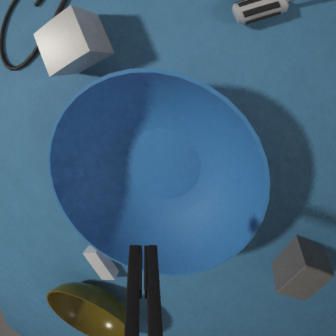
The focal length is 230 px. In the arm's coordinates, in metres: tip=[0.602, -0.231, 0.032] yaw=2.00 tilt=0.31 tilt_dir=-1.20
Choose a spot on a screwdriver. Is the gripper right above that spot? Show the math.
Screwdriver: pixel (258, 10)
Going straight down, the gripper lands at: (179, 166)
Error right in the image ≈ 0.062 m
Error up in the image ≈ 0.154 m
Image right, in the arm's axes = (cos(yaw), sin(yaw)) = (cos(2.00), sin(2.00)) = (-0.416, 0.909)
Image up, in the arm's axes = (-sin(yaw), cos(yaw)) = (-0.909, -0.416)
Move = error right × image right + error up × image up = 0.062 × (-0.416, 0.909) + 0.154 × (-0.909, -0.416) = (-0.166, -0.008) m
Target = tip + move = (0.602, -0.231) + (-0.166, -0.008) = (0.436, -0.239) m
Distance to move = √((-0.166)² + (-0.008)²) = 0.166 m
Lined up (within 0.02 m)? 0.166 ≥ 0.02, so no
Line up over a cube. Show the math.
Cube: pixel (73, 42)
Going straight down, the gripper lands at: (179, 166)
Error right in the image ≈ -0.087 m
Error up in the image ≈ 0.121 m
Image right, in the arm's axes = (cos(yaw), sin(yaw)) = (cos(2.00), sin(2.00)) = (-0.416, 0.909)
Image up, in the arm's axes = (-sin(yaw), cos(yaw)) = (-0.909, -0.416)
Move = error right × image right + error up × image up = -0.087 × (-0.416, 0.909) + 0.121 × (-0.909, -0.416) = (-0.074, -0.129) m
Target = tip + move = (0.602, -0.231) + (-0.074, -0.129) = (0.528, -0.360) m
Distance to move = √((-0.074)² + (-0.129)²) = 0.149 m
Lined up before moving (within 0.02 m)? 0.149 ≥ 0.02, so no
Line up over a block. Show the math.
Block: pixel (101, 264)
Going straight down, the gripper lands at: (179, 166)
Error right in the image ≈ -0.101 m
Error up in the image ≈ -0.168 m
Image right, in the arm's axes = (cos(yaw), sin(yaw)) = (cos(2.00), sin(2.00)) = (-0.416, 0.909)
Image up, in the arm's axes = (-sin(yaw), cos(yaw)) = (-0.909, -0.416)
Move = error right × image right + error up × image up = -0.101 × (-0.416, 0.909) + (-0.168) × (-0.909, -0.416) = (0.195, -0.022) m
Target = tip + move = (0.602, -0.231) + (0.195, -0.022) = (0.797, -0.253) m
Distance to move = √(0.195² + (-0.022)²) = 0.196 m
Lined up before moving (within 0.02 m)? 0.196 ≥ 0.02, so no
